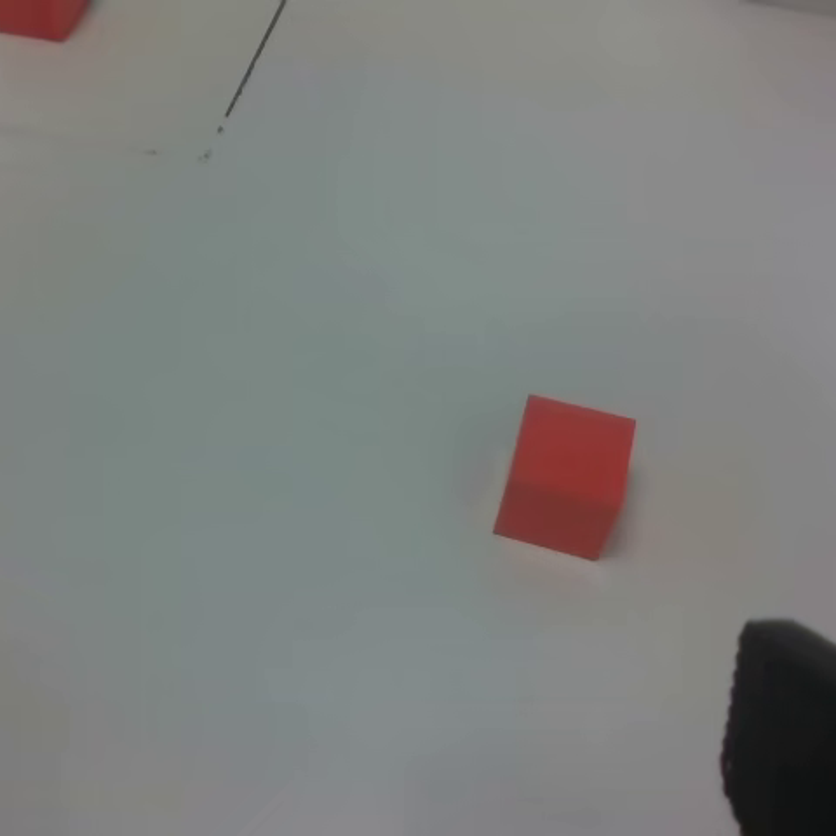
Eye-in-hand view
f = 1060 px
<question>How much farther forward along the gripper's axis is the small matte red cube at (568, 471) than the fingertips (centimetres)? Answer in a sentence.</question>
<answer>The axial distance from the jaws to the small matte red cube at (568, 471) is 24.9 centimetres.</answer>
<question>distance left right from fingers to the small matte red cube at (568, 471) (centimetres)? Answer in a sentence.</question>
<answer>The lateral offset of the small matte red cube at (568, 471) from the gripper fingertips is 10.5 centimetres to the right.</answer>
